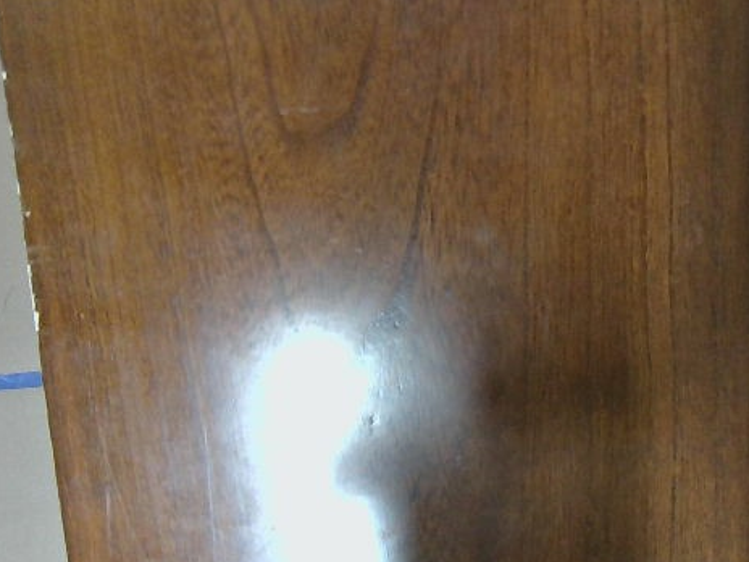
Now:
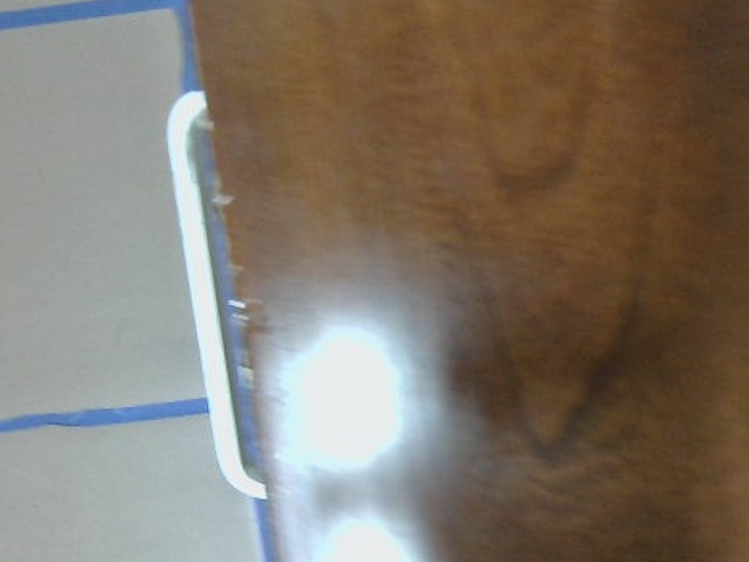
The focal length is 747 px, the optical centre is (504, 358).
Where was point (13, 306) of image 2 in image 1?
out of view
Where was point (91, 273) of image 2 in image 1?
out of view
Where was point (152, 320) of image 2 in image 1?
[13, 273]
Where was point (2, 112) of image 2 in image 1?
out of view
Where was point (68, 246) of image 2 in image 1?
out of view
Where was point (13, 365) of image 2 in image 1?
out of view
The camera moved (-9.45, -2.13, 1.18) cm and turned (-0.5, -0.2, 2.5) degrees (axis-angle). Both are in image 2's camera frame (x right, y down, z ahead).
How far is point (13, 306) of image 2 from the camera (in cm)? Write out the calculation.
Same point in image 1: out of view, so can't triangulate
Depth ≈ 45.7 cm
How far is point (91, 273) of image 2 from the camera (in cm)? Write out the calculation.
Same point in image 1: out of view, so can't triangulate
Depth ≈ 45.6 cm
